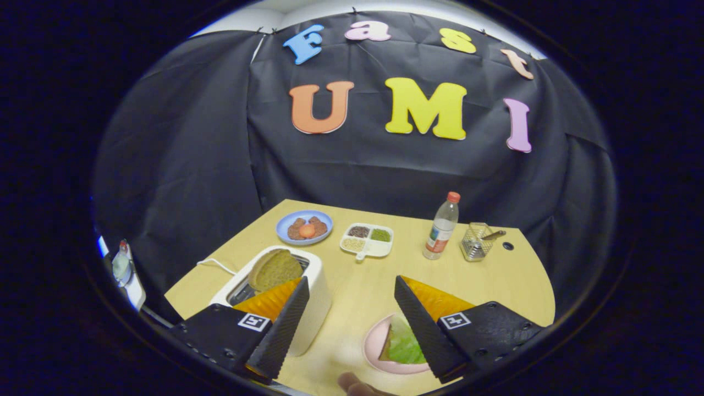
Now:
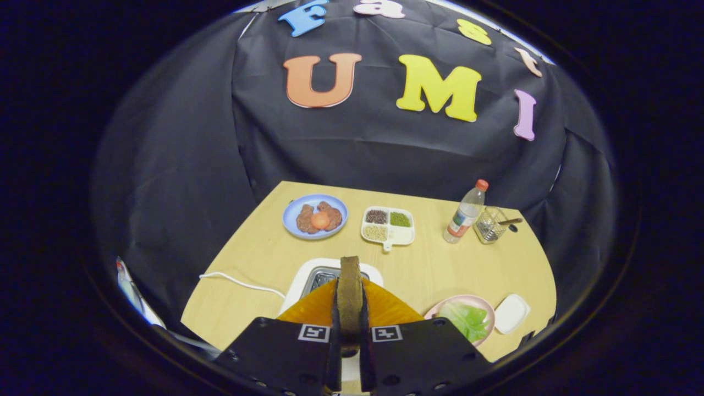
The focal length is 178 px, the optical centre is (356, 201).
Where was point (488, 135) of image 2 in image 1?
[480, 152]
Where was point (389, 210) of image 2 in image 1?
[373, 227]
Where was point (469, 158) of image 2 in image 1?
[462, 177]
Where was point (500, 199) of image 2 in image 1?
[501, 219]
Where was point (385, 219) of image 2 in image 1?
[366, 234]
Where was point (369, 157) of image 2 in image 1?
[362, 179]
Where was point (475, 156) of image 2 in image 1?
[468, 175]
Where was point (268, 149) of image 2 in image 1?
[276, 169]
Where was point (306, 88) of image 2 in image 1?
[307, 116]
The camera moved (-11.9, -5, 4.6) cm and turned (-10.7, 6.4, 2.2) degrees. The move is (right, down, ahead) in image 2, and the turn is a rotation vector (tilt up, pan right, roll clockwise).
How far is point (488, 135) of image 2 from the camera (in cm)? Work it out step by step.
Match in image 1: (480, 152)
Lens distortion: too large to triangulate
Depth ≈ 57.7 cm
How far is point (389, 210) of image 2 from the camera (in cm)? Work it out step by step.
Match in image 1: (373, 227)
Lens distortion: small
With the camera's turn undone = (373, 227) rotated by (10.7, -6.4, -2.2) degrees = (353, 193)
Parallax in x = 353 - 389 = -36 px
Pixels from centre = 353 - 356 = -3 px
Depth = (focal length × move right - pixels from centre × move ahead) / parallax = (178 × (-11.9) - (-3) × 4.6) / (-36) = (-2118.2 - (-13.8)) / (-36) = -2104.4 / (-36) = 58.5 cm
